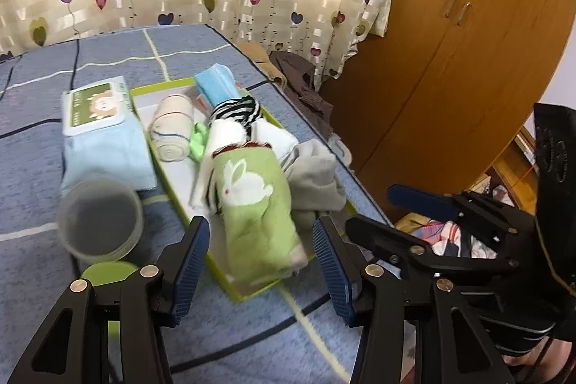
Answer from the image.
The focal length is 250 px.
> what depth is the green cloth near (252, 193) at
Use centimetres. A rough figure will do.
19 centimetres
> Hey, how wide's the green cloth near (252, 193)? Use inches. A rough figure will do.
2 inches
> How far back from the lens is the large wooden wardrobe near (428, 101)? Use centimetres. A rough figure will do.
74 centimetres
